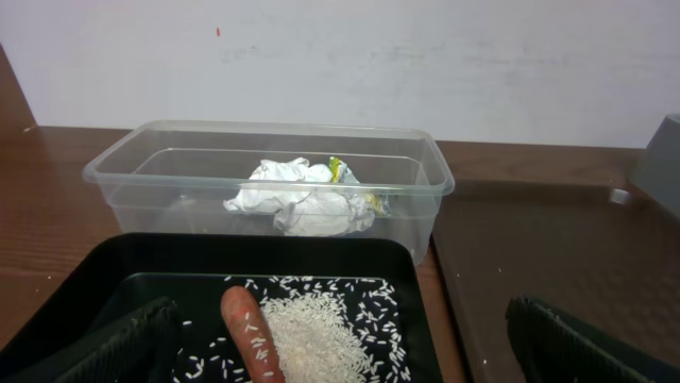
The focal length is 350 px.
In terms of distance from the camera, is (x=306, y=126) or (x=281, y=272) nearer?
(x=281, y=272)

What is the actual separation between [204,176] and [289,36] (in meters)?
0.27

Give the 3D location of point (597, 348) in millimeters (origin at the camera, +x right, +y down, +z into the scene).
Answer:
(48, 29, 64)

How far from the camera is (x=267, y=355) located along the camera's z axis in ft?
0.76

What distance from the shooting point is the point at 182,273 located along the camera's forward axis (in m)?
0.32

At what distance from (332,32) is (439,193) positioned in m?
0.36

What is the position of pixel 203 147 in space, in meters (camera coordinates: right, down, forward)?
(-0.161, -0.052, 0.398)

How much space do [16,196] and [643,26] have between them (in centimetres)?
90.5

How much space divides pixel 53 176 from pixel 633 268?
2.333 feet

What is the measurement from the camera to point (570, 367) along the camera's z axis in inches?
2.84

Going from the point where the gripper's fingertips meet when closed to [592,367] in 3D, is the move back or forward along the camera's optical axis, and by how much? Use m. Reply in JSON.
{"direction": "back", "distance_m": 0.030}

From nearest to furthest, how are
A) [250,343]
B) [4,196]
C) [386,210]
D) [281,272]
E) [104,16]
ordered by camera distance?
[250,343], [386,210], [281,272], [4,196], [104,16]

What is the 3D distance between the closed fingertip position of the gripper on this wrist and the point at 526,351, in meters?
0.05

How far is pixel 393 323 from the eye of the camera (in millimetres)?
282

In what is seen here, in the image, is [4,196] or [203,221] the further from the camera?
[4,196]

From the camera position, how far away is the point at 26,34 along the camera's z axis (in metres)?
0.54

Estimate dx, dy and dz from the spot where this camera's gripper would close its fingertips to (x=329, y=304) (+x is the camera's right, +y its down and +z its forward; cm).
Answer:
(-1.0, 6.3, 20.0)

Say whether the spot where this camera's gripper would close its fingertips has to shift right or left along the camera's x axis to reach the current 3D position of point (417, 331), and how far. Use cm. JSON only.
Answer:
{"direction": "right", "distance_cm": 5.7}

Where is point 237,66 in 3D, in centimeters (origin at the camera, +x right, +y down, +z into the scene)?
(-17.0, -20.3, 55.7)

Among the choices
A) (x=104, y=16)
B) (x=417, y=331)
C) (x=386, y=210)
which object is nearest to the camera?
(x=417, y=331)

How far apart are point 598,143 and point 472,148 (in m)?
0.24

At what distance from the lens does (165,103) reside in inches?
23.20

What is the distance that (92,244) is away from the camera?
35.5 centimetres

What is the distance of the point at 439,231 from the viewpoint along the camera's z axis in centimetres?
39.0

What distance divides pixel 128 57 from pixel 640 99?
2.797ft

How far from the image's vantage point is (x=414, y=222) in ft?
0.99
